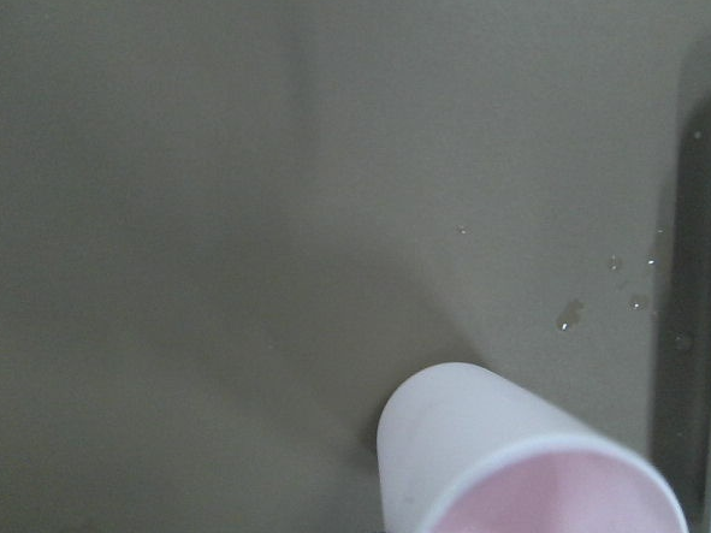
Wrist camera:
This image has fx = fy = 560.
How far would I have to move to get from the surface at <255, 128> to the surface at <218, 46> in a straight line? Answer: about 3.0 cm
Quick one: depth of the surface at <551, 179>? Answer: about 21.3 cm
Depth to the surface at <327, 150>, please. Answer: about 20.3 cm
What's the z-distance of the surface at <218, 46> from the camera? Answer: about 19.5 cm
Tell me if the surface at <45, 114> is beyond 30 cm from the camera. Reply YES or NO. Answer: NO
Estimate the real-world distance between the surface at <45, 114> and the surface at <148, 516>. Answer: about 15.0 cm
